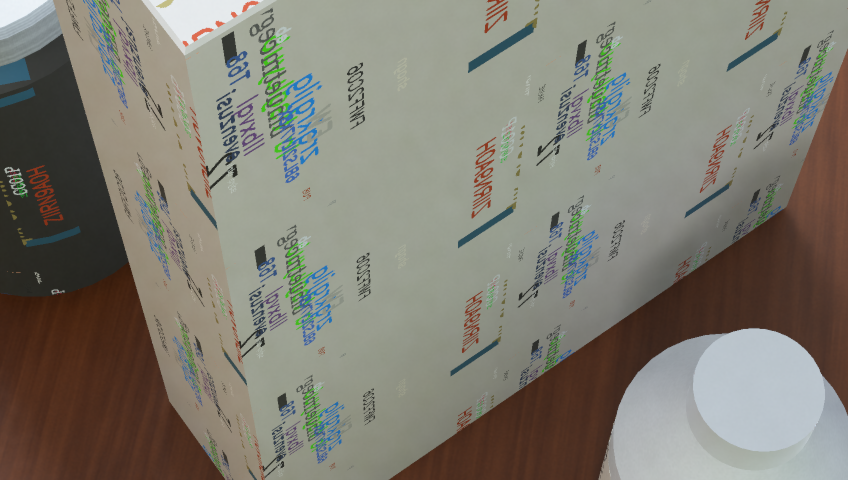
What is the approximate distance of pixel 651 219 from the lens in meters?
0.543

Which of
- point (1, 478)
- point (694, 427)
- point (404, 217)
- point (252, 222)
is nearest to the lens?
point (252, 222)

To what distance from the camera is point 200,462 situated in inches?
22.92

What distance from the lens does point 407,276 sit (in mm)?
461

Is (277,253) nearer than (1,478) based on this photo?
Yes

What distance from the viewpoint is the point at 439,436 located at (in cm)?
57.8

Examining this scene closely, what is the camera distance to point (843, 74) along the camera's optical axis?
639 mm

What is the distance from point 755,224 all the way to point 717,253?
0.048 ft

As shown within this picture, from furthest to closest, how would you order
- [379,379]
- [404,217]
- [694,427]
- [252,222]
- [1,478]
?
[1,478] > [379,379] > [694,427] > [404,217] > [252,222]

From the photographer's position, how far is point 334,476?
0.545 m

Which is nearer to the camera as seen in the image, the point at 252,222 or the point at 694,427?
the point at 252,222

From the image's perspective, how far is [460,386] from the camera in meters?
0.553

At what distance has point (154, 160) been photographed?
39.5cm

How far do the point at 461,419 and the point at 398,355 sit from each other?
8.3 centimetres

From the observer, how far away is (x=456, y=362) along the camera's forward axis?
53.4 centimetres

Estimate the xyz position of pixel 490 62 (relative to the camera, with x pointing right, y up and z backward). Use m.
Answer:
(0.013, 0.035, -0.397)

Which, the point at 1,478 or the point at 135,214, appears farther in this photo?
the point at 1,478

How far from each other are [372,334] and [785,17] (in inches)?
4.89

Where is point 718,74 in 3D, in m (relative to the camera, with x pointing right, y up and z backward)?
(0.071, 0.040, -0.486)

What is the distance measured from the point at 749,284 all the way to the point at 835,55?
0.324 ft

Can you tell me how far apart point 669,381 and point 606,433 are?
0.102m

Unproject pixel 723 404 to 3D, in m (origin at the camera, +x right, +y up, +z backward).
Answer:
(0.068, -0.037, -0.459)

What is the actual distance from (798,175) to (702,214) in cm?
4.6
